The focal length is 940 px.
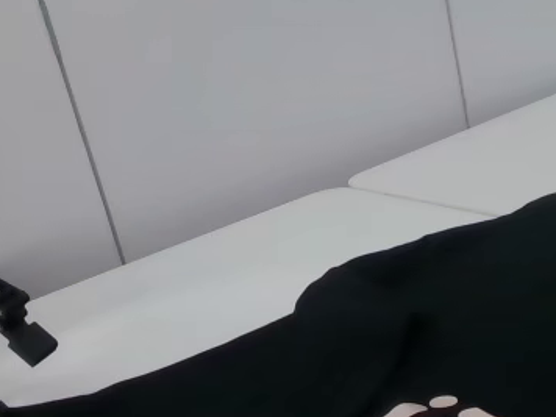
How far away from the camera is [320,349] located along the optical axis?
540 millimetres

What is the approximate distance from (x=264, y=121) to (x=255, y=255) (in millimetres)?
203

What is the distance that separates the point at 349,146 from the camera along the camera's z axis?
3.156 feet

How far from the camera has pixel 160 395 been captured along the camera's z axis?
0.53m

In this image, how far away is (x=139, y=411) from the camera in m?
0.52

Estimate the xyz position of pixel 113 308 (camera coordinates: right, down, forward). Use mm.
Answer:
(-126, 76, 720)

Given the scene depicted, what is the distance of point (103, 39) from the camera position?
84.5cm

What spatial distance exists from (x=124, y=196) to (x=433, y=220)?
0.992 ft

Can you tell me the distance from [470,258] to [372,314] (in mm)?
95

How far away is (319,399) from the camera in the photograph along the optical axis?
48.7cm

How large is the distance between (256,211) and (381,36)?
21.6 cm

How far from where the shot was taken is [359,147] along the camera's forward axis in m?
0.97

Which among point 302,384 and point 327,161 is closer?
point 302,384

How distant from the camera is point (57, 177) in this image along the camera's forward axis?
0.85 meters

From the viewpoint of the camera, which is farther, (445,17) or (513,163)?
(445,17)

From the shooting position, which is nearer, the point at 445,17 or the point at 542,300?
the point at 542,300

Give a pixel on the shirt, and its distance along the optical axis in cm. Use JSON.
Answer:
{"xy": [475, 377], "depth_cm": 47.3}

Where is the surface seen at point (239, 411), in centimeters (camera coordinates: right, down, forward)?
(-2.0, 10.7, 49.4)

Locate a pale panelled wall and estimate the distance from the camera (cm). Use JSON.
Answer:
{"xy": [239, 49], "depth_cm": 89.6}
